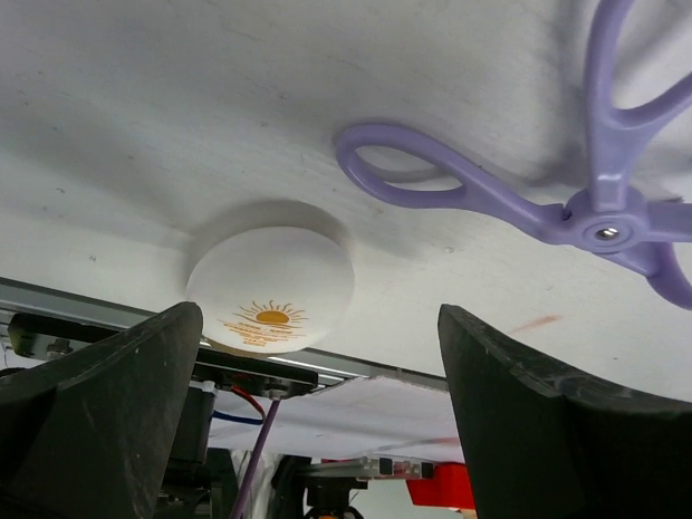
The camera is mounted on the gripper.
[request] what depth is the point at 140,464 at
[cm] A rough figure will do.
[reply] That's 10 cm.
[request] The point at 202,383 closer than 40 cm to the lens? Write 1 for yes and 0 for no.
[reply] 1
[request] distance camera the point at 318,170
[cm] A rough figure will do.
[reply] It's 12 cm away.
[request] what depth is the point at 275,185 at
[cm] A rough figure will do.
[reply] It's about 13 cm away.
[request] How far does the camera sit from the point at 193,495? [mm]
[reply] 244 mm from the camera.
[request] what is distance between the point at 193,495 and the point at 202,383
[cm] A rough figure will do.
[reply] Roughly 7 cm in a straight line.
